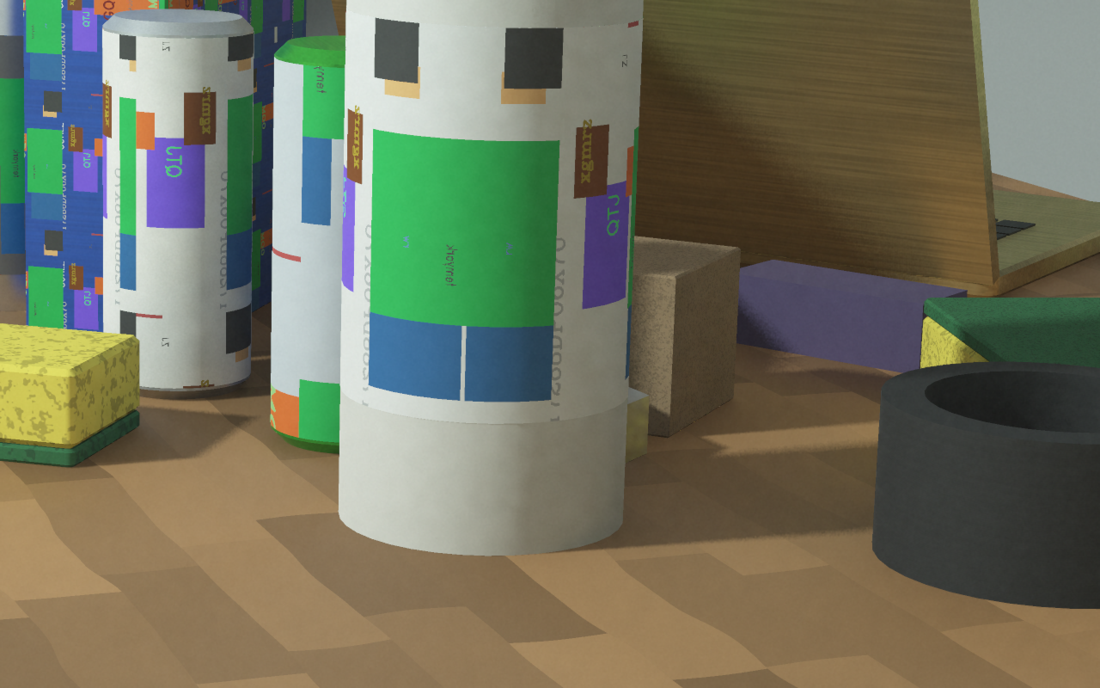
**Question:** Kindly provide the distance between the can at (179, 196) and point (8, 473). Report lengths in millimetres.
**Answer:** 131 millimeters.

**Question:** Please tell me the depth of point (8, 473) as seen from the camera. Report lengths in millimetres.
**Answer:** 881 millimeters.

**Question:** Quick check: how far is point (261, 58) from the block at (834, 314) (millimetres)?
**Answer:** 253 millimeters.

